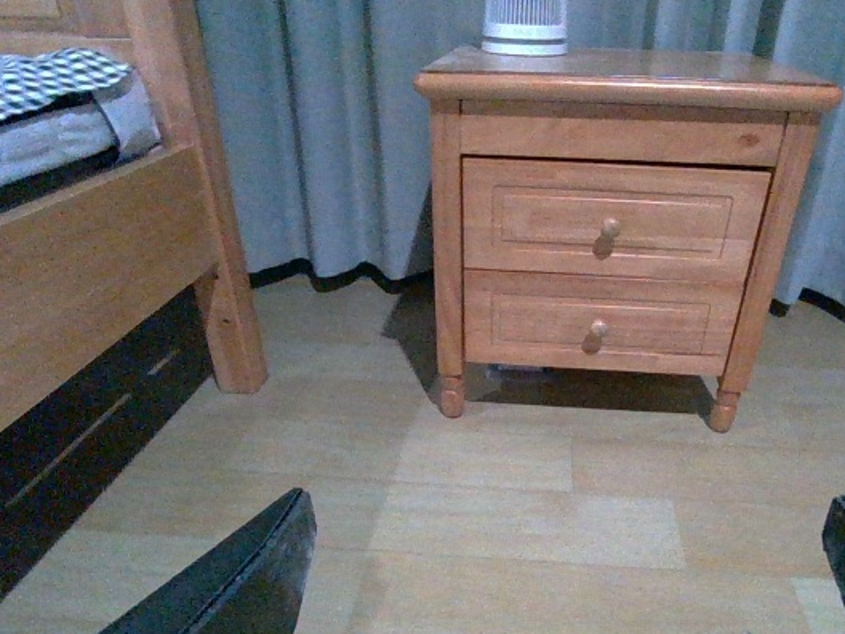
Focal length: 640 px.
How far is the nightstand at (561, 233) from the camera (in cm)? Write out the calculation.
Real size ≈ 44.6 cm
Edges: (432, 226), (785, 247)
Size in the image = sqrt((785 - 432)^2 + (247 - 226)^2) = 354 px
Depth = focal length * real size / size in the image = 640 * 44.6 / 354 = 80.6 cm
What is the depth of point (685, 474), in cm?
89.4
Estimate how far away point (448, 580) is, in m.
0.722
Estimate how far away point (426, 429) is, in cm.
97.1
